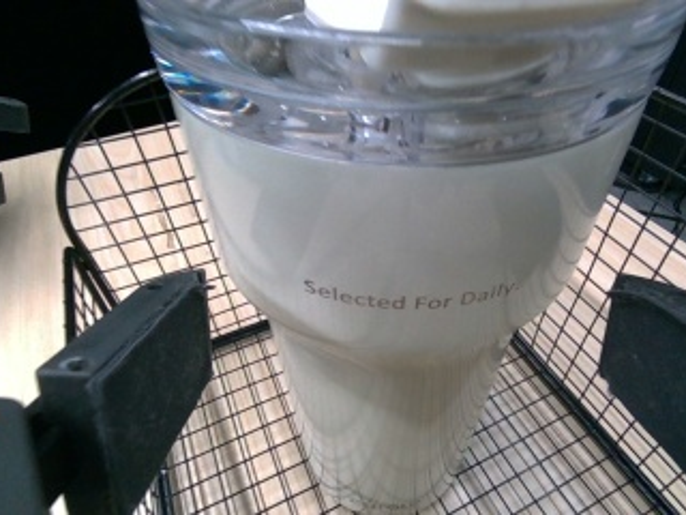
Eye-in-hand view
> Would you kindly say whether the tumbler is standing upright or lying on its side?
The tumbler is standing upright.
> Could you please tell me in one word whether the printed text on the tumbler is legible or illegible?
Legible
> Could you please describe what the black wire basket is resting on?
The basket is resting on a light wood-coloured surface.
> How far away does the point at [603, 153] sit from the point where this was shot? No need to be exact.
~8 cm
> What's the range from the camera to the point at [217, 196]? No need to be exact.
~9 cm
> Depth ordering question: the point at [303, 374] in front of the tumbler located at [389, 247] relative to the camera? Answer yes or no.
no
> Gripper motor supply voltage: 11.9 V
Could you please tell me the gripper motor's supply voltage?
It is 11.9 V.
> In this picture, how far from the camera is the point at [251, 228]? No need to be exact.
~9 cm
